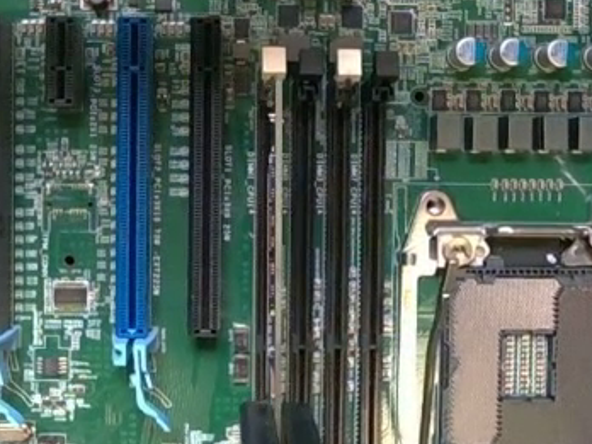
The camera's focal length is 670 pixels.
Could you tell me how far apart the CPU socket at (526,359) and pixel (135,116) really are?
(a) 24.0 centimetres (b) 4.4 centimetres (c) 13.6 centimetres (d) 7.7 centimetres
(c) 13.6 centimetres
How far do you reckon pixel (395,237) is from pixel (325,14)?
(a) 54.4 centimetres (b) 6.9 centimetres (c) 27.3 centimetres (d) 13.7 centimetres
(b) 6.9 centimetres
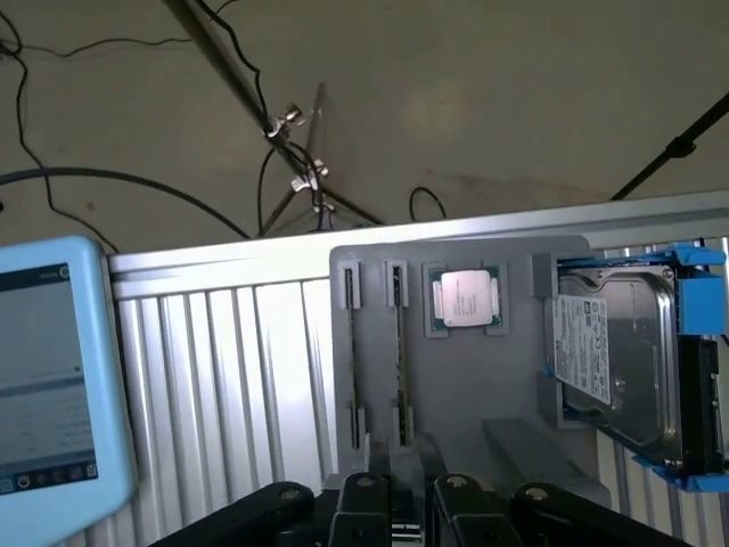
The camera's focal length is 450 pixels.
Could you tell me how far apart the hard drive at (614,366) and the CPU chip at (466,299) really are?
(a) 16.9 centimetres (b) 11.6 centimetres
(b) 11.6 centimetres
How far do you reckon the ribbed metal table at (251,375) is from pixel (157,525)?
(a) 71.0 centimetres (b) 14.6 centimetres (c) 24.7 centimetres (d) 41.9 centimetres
(b) 14.6 centimetres
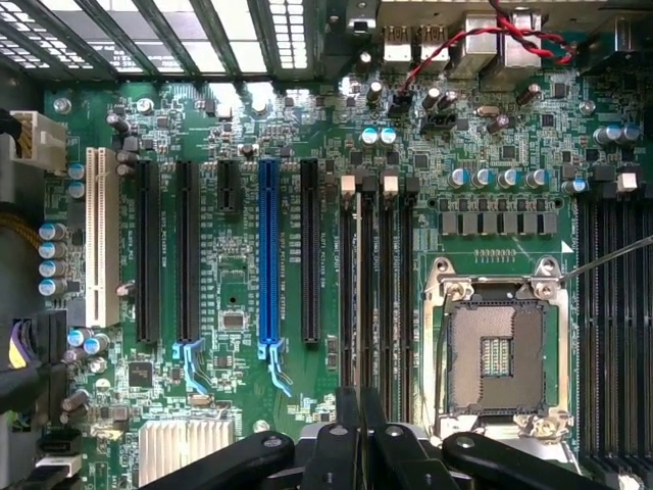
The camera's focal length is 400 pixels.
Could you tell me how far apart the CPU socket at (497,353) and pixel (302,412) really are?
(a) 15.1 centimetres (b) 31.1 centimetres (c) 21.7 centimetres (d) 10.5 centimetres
(d) 10.5 centimetres
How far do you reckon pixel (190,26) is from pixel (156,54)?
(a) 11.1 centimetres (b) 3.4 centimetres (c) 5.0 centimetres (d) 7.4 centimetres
(b) 3.4 centimetres
